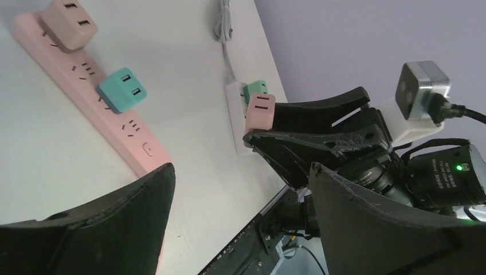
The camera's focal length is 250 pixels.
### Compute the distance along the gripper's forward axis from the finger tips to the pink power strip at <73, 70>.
15.6 cm

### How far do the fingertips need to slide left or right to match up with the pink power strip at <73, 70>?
19.2 cm to the left

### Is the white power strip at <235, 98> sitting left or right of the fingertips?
Left

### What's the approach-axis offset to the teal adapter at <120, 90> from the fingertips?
13.4 cm

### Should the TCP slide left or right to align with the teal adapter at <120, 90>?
Left

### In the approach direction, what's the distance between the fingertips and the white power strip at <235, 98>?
31.8 cm

